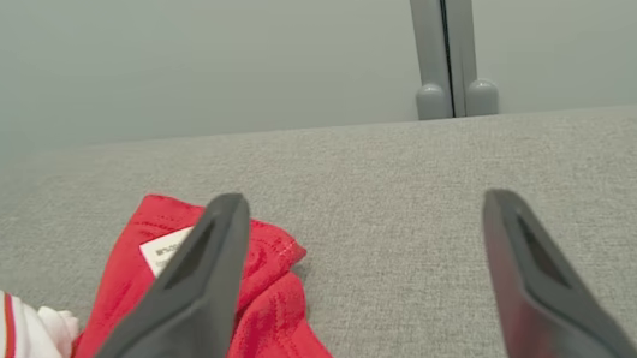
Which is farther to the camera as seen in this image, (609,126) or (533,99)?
(533,99)

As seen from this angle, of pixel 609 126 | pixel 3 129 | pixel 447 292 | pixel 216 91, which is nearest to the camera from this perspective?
pixel 447 292

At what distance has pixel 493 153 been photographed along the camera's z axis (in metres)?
0.37

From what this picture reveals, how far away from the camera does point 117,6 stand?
2.708 ft

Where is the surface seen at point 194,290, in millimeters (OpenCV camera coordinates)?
(-17, 16, 85)

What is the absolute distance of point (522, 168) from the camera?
347 millimetres

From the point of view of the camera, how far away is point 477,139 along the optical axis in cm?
39.2

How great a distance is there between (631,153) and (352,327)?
0.20m

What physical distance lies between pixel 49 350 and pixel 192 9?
62.8cm

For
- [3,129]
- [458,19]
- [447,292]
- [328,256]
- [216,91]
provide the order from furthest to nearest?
[3,129] → [216,91] → [458,19] → [328,256] → [447,292]

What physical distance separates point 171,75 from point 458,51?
410mm

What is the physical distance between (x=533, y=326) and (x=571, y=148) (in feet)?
1.00

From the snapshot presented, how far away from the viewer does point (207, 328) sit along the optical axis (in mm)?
84

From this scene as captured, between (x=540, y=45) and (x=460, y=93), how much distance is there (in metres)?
0.12

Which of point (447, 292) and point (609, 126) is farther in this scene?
point (609, 126)

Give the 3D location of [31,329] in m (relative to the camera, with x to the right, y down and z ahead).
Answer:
(-0.120, 0.063, 0.255)

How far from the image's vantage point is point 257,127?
878 mm

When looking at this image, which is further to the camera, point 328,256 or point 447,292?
point 328,256

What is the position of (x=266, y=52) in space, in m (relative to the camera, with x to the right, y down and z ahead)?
(-0.070, -0.174, 0.810)

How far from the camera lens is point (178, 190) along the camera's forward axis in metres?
0.41

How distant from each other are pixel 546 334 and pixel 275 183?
32.0 centimetres

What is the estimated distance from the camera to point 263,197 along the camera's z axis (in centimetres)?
37.8

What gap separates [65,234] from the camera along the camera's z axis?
390 mm
